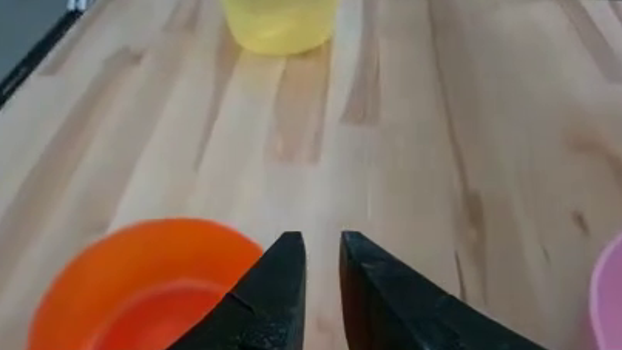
[request] Estimate the true distance between the spot at (94,153) and the spot at (5,162). Answer in m. Reply in plain English.
[reply] Going straight from the spot at (94,153) to the spot at (5,162) covers 0.066 m.
[request] Which is the closer of the two, the spot at (573,37) or the spot at (94,153)? Reply in plain English.
[reply] Between the spot at (573,37) and the spot at (94,153), the one more in the foreground is the spot at (94,153).
[request] Would the spot at (369,272) be farther from the viewpoint than the spot at (587,93)?
[reply] No.
[request] Can you measure the spot at (369,272) to the spot at (587,93)? Answer in m. Reply in plain English.
[reply] The real-world distance between the spot at (369,272) and the spot at (587,93) is approximately 0.424 m.
[request] So how far away from us is the spot at (207,74) in this picture? Answer in m. Reply in plain English.
[reply] Along the camera's viewing axis, the spot at (207,74) is 0.451 m out.
[request] Need depth of the spot at (568,154) from the camera. Answer in m. Reply in plain English.
[reply] In this image, the depth of the spot at (568,154) is roughly 0.379 m.
[request] Range to the spot at (5,162)? Answer in m. Reply in plain English.
[reply] The spot at (5,162) lies at roughly 0.363 m from the camera.
[request] Based on this photo, what's the distance between the spot at (207,74) and the spot at (568,154)? Answer in m. Reply in plain English.
[reply] The distance separating the spot at (207,74) and the spot at (568,154) is roughly 0.301 m.
